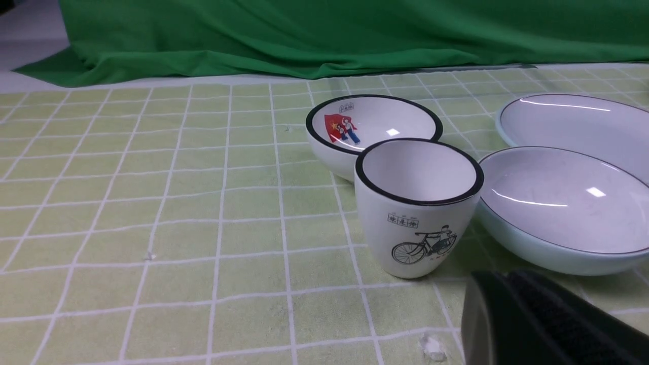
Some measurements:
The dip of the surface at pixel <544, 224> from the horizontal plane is 3 deg.
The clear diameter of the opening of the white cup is 70 mm.
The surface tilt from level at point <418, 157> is 73 deg.
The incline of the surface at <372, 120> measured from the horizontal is 70 deg.
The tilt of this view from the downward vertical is 55 deg.
